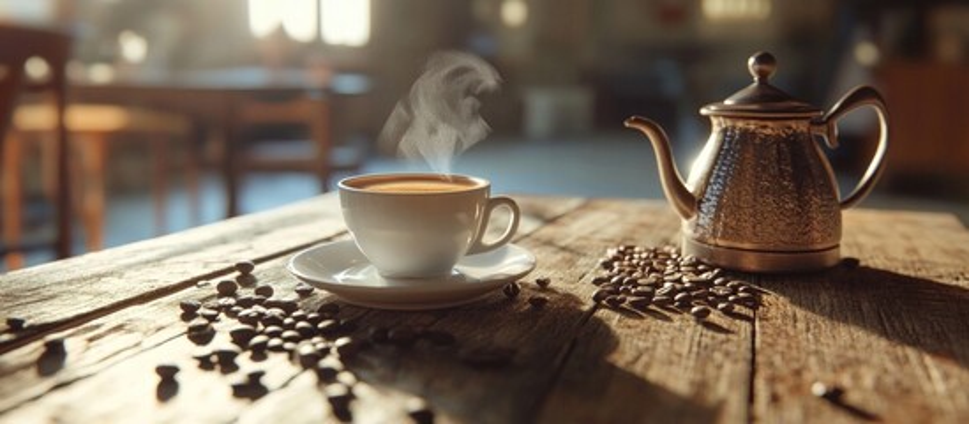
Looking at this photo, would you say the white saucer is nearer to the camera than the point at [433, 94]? yep
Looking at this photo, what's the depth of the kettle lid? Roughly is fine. In this image, the depth of the kettle lid is roughly 36 inches.
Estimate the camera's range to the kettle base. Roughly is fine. The depth at the kettle base is 36 inches.
